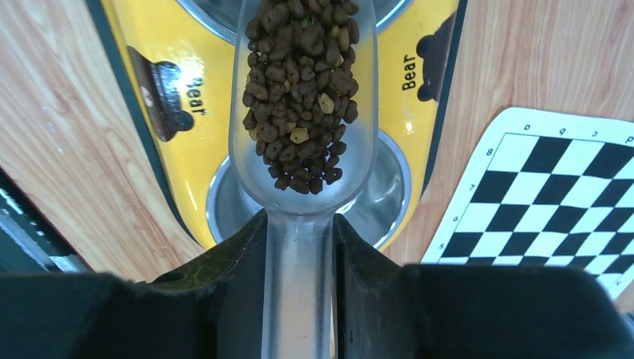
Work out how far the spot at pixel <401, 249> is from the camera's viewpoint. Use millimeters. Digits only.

326

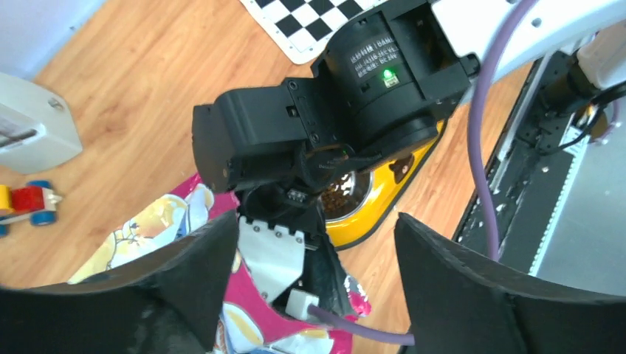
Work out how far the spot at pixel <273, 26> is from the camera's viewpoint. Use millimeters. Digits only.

558

